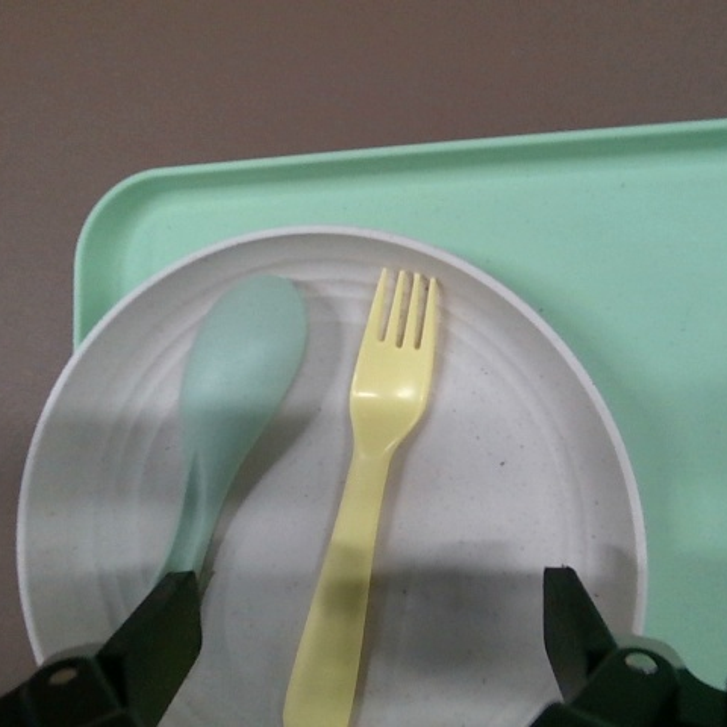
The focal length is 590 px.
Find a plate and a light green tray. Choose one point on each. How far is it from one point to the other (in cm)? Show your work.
Plate: at (514, 483), depth ≈ 18.9 cm
Light green tray: at (708, 261), depth ≈ 18.6 cm
Offset in the image plane ≈ 9.4 cm
Depth offset = 18.9 - 18.6 = 0.3 cm
Distance = sqrt(offset in the image plane^2 + depth offset^2) = sqrt(9.4^2 + 0.3^2) = 9.4 cm
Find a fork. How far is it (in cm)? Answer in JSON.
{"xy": [396, 359], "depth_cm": 18.8}
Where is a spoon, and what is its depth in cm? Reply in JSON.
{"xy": [250, 340], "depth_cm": 18.3}
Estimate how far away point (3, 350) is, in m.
0.23
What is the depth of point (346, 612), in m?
0.19
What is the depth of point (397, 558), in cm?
19.3
